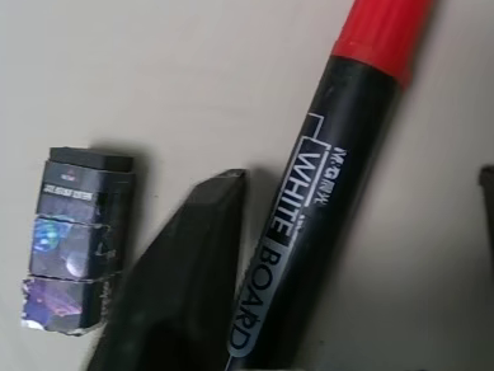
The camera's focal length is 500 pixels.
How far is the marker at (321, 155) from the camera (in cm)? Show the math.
Actual span: about 1.8 cm
Edge pixels: (294, 144), (367, 174)
Apparent span = sqrt((367 - 294)^2 + (174 - 144)^2) = 79 px
Distance from the camera = focal length * actual span / apparent span = 500 * 1.8 / 79 = 11.4 cm
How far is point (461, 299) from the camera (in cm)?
11.7
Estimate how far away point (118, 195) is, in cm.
12.1
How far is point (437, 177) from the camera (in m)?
0.12
